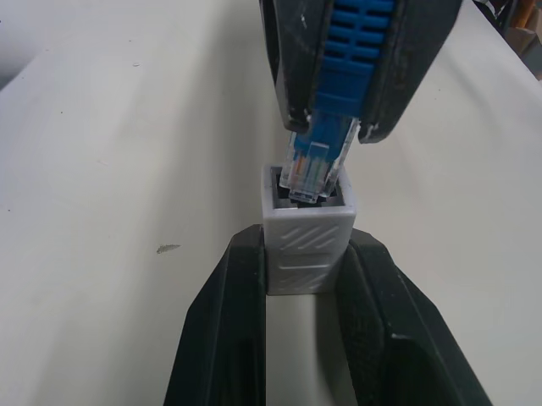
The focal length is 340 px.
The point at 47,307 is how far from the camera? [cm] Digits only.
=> 9
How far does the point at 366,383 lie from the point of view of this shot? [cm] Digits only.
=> 7
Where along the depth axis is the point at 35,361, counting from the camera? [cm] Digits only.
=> 8
